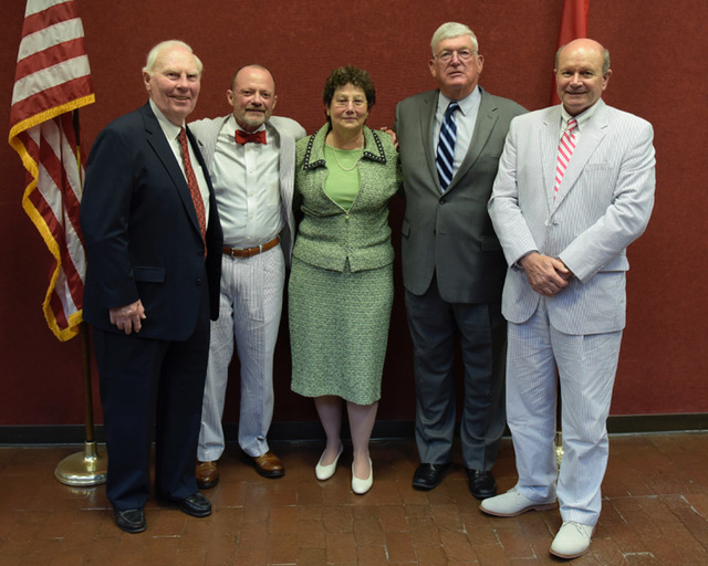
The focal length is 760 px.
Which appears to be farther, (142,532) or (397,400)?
(397,400)

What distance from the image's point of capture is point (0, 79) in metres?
3.67

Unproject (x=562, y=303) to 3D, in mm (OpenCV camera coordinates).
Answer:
(830, 81, 3035)

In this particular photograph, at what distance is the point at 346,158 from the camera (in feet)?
11.2

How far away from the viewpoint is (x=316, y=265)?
346cm

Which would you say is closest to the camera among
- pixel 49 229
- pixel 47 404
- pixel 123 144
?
pixel 123 144

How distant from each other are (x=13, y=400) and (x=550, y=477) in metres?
2.76

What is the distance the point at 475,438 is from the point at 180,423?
1.37m

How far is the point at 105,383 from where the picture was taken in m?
3.13

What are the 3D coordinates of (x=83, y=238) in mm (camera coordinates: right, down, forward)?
(-1151, -191, 3246)

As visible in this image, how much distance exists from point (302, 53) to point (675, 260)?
223 cm

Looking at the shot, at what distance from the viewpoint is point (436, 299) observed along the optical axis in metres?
3.46

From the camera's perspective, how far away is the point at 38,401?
4051 millimetres

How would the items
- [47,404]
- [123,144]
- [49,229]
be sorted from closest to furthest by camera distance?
[123,144], [49,229], [47,404]

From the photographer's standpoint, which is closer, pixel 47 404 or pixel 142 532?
pixel 142 532

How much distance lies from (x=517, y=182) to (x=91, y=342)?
2.42 metres

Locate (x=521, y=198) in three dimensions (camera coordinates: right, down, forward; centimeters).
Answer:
(69, -35, 313)

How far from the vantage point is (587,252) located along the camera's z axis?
2910 mm

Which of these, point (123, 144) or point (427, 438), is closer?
point (123, 144)

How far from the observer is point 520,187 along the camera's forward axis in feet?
10.3

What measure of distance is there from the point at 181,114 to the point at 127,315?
2.72ft

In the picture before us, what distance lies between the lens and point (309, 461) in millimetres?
3924

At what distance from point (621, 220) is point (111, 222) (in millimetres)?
1922
